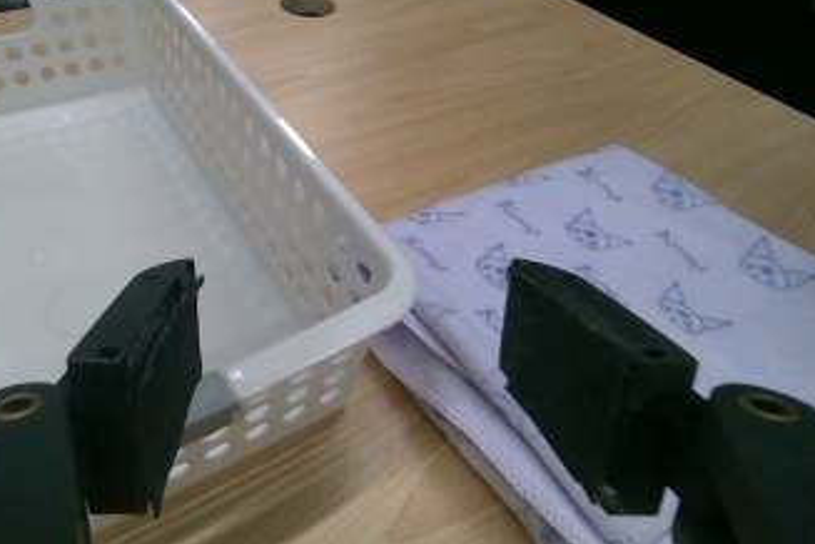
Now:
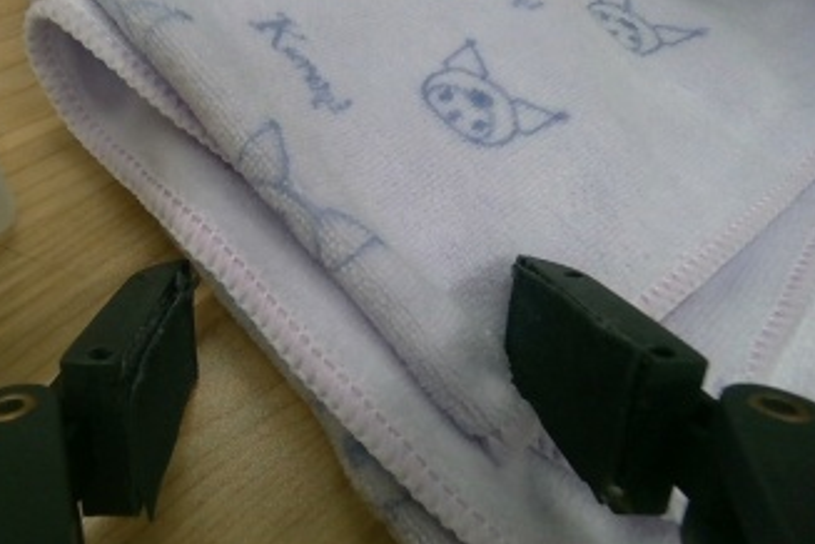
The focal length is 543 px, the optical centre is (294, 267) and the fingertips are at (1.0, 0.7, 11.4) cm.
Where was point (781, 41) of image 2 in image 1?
[782, 332]
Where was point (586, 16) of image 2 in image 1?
[656, 308]
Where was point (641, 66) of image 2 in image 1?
[692, 341]
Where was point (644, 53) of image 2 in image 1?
[693, 333]
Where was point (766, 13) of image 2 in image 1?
[773, 314]
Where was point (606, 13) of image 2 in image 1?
[669, 306]
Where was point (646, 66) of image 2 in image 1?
[696, 341]
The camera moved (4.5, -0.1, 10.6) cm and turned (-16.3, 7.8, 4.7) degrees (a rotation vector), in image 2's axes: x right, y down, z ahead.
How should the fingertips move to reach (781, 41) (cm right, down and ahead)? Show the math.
Same point in image 1: (782, 332)
Lens distortion: small
With the camera's turn undone = (782, 332) rotated by (16.3, -7.8, -4.7) degrees = (666, 143)
Parallax in x = 666 − 781 = -115 px
Pixels from centre = 666 − 294 = 372 px
Depth = (focal length × move right − pixels from centre × move ahead) ÷ parallax = (543 × 4.5 − 372 × 10.6) ÷ (-115) = (2443.5 − 3943.2) ÷ (-115) = -1499.7 ÷ (-115) = 13.0 cm
Right of the camera ≈ 11.8 cm
Down from the camera ≈ -5.5 cm
From the fingertips = (right, down, depth) − fingertips = (11.8, -5.5, 13.0) − (1.0, 0.7, 11.4) = (10.8, -6.2, 1.6) cm
Between the fingers? no
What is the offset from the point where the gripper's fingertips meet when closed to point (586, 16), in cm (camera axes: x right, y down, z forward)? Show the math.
Same point in image 1: (656, 308)
Lens distortion: small
With the camera's turn undone = (656, 308) rotated by (16.3, -7.8, -4.7) degrees = (561, 129)
Parallax in y = 129 − 16 = 113 px
Pixels from centre = 129 − 267 = -138 px
Depth = (focal length × move down − pixels from centre × move ahead) ÷ parallax = (543 × (-0.1) − (-138) × 10.6) ÷ 113 = (-54.3 − (-1462.8)) ÷ 113 = 1408.5 ÷ 113 = 12.5 cm
Right of the camera = (x − centre x) × depth ÷ focal length = (586 − 294) × 12.5 ÷ 543 = 6.7 cm
Down from the camera = (y − centre y) × depth ÷ focal length = (16 − 267) × 12.5 ÷ 543 = -5.8 cm
From the fingertips = (right, down, depth) − fingertips = (6.7, -5.8, 12.5) − (1.0, 0.7, 11.4) = (5.7, -6.5, 1.1) cm
Between the fingers? no
